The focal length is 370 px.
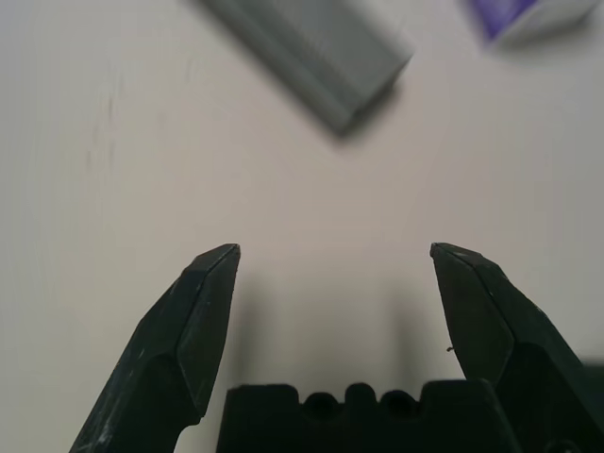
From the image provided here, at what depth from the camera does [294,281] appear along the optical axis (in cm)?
18.2

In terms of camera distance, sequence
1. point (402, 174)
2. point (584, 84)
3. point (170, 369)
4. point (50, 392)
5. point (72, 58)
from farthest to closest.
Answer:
point (584, 84), point (402, 174), point (72, 58), point (50, 392), point (170, 369)

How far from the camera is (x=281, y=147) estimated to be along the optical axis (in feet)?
0.646

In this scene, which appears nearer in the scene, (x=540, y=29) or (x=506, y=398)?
(x=506, y=398)

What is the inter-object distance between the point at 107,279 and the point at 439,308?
16.5 centimetres

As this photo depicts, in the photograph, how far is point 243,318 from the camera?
171 mm

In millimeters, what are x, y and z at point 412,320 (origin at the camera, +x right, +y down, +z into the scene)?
(60, 48, 194)

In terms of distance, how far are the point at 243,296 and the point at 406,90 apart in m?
0.159

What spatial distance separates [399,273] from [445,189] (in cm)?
6.2

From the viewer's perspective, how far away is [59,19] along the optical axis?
180 mm

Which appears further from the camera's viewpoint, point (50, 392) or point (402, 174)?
point (402, 174)

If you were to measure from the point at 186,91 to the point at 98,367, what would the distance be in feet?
0.443

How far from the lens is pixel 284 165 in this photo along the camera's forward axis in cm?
19.5

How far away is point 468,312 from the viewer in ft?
0.323

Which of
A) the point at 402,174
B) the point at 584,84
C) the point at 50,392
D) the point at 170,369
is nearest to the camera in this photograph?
the point at 170,369

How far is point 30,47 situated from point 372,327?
8.34 inches

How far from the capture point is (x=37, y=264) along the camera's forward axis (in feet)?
0.502

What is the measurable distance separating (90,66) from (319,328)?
16.9 cm

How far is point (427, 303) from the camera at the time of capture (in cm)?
19.9

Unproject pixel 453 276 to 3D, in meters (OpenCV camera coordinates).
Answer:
(0.045, 0.014, 0.109)

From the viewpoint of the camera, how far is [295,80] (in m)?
0.185

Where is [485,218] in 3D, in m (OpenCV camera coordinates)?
(0.113, -0.006, 0.223)

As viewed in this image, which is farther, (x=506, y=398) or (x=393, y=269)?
(x=393, y=269)
